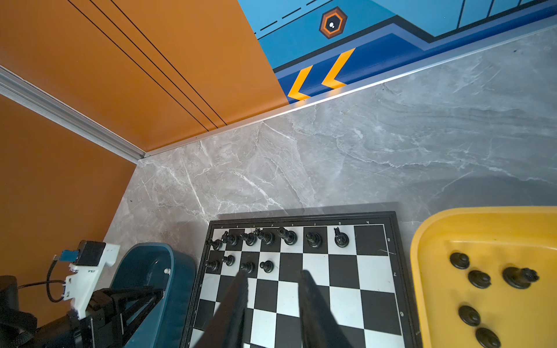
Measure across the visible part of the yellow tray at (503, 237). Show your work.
Real span ≈ 10.8 cm
Edges: (483, 207), (483, 326)
Span in pixels = 326 − 207 = 119 px
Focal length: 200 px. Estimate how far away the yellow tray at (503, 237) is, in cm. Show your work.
Depth = focal length × real span ÷ span in pixels = 200 × 10.8 ÷ 119 = 18.2 cm
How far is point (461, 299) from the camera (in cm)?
19.7
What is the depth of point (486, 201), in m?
0.228
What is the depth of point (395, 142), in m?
0.308
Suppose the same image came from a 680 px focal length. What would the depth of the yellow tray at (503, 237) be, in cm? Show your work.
Depth = focal length × real span ÷ span in pixels = 680 × 10.8 ÷ 119 = 61.7 cm
